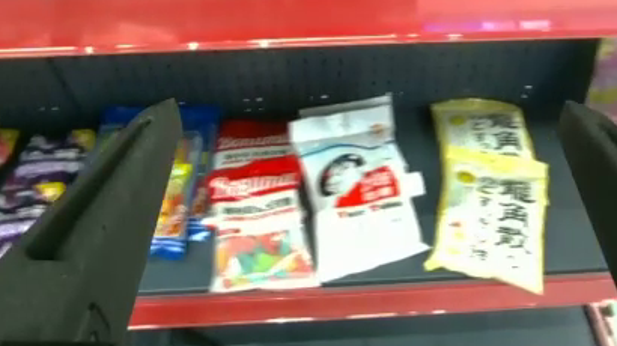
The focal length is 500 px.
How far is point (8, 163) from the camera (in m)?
0.718
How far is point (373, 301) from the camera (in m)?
0.595
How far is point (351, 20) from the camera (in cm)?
28.4
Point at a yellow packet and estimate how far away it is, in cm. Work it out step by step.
Position in the image: (489, 247)
Edges: (439, 209), (544, 228)
Apparent size = sqrt((544 - 439)^2 + (228 - 209)^2) = 107 px
Actual size ≈ 12.9 cm
Depth = focal length * actual size / apparent size = 500 * 12.9 / 107 = 60.3 cm
